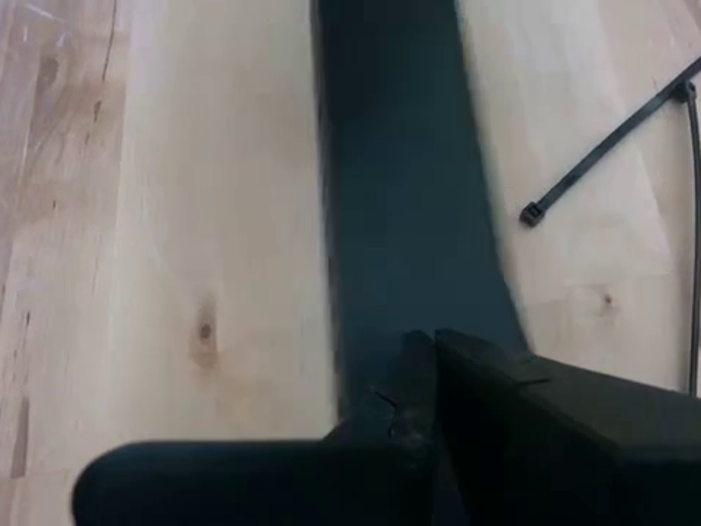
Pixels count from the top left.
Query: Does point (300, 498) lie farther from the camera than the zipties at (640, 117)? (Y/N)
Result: N
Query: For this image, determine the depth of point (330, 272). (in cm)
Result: I'd estimate 18.8 cm.
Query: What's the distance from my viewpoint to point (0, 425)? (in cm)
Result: Estimated at 18.5 cm.
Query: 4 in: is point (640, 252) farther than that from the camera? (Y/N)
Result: Y
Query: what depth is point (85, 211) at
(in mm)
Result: 210 mm from the camera.
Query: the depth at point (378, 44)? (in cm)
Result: Close to 21.9 cm.
